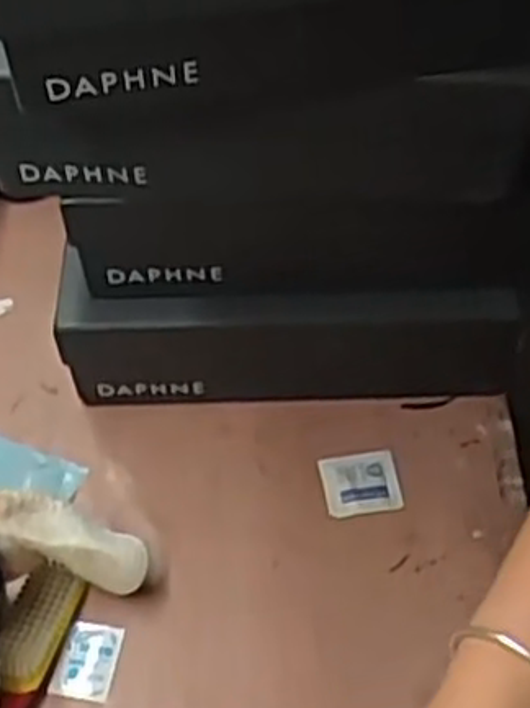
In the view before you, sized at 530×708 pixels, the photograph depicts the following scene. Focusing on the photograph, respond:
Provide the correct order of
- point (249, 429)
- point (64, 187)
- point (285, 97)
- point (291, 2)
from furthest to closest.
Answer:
point (249, 429) > point (64, 187) > point (285, 97) > point (291, 2)

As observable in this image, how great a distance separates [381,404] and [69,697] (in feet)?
0.91

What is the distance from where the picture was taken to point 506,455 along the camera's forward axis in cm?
73.2

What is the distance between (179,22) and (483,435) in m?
0.38

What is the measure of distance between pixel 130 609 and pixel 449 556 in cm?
20.0

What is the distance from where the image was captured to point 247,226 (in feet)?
2.13

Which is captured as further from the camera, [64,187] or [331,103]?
[64,187]

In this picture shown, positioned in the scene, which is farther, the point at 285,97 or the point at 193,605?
the point at 193,605

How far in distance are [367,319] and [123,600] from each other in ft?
0.76

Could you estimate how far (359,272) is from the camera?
2.250 feet

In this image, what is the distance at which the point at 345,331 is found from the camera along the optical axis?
2.309 feet

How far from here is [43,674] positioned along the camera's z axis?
2.101 feet

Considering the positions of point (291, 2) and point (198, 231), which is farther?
point (198, 231)

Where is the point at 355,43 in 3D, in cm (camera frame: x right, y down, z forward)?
(4.3, -14.8, 51.0)

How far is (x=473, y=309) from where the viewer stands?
2.307ft

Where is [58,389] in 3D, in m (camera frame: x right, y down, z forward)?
(-0.147, 0.025, 0.776)

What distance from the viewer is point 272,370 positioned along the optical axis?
0.74 m

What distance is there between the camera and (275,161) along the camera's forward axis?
0.60 meters

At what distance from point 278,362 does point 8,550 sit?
0.21 metres

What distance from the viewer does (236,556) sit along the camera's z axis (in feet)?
2.31

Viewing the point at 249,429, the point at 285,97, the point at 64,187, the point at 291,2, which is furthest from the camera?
the point at 249,429

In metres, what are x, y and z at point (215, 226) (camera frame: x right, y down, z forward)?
(-0.030, -0.077, 0.649)

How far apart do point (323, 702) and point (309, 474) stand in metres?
0.15
